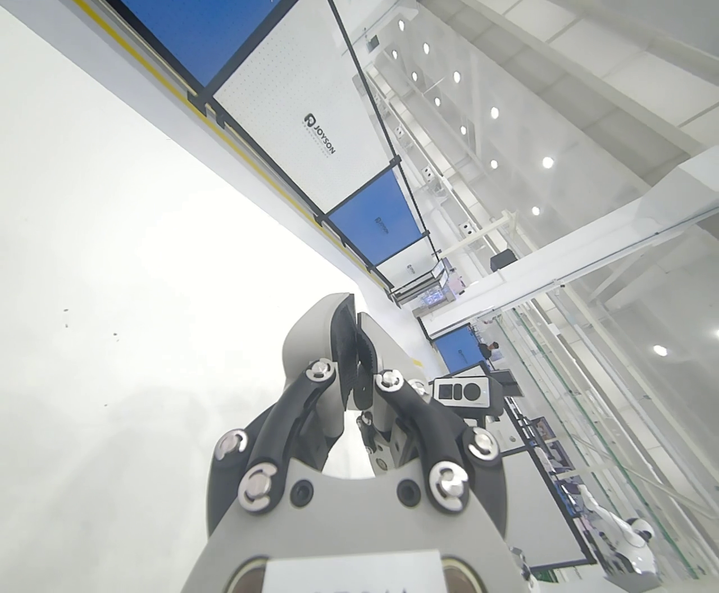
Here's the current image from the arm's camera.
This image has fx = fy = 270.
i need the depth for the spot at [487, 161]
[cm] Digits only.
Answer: 444.4
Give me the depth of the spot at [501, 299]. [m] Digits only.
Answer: 3.236
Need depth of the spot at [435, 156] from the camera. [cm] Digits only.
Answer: 504.5
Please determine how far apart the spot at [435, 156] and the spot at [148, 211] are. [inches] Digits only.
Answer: 233.8
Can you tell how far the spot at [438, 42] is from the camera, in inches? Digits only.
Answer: 158.2
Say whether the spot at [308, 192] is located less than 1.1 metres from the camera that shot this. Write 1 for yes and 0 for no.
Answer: 0
